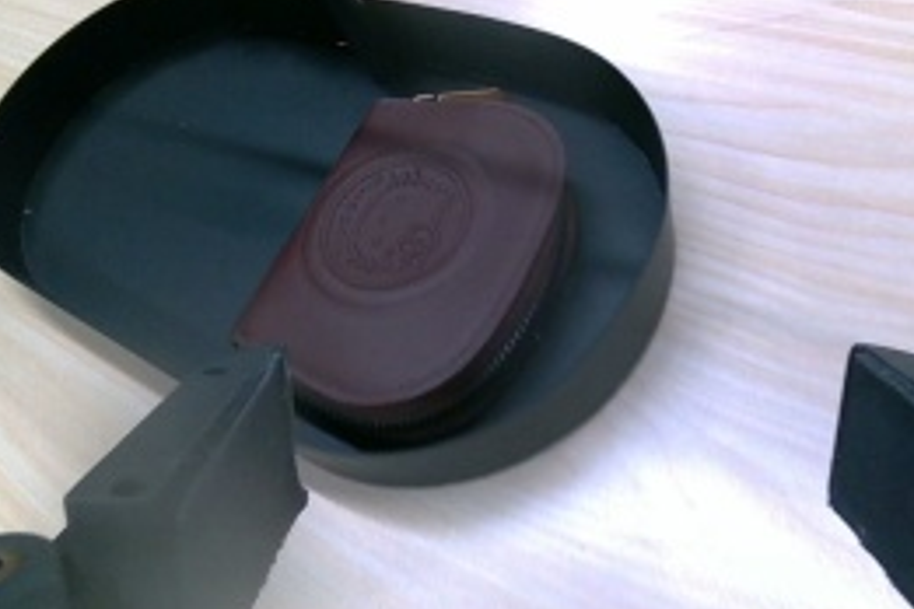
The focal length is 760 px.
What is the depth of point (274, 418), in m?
0.09
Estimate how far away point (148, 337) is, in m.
0.27
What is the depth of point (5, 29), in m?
0.42
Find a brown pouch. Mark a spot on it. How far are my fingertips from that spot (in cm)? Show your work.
Where the fingertips would meet: pixel (556, 386), depth ≈ 11.2 cm
Brown pouch: pixel (418, 271), depth ≈ 21.6 cm
Ahead = object depth - fingertip depth = 21.6 - 11.2 = 10.4 cm
Right of the fingertips ≈ -3.1 cm
Down from the fingertips ≈ -2.7 cm
Distance = √(ahead² + right² + down²) = √(10.4² + (-3.1)² + (-2.7)²) = 11.2 cm
